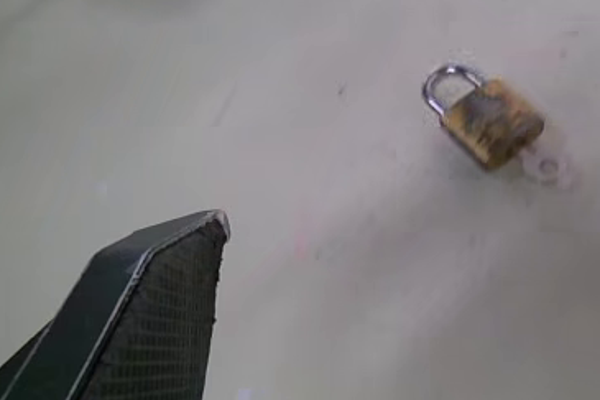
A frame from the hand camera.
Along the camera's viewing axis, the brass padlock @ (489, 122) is 19 cm out.
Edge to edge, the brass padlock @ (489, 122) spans 2 cm.
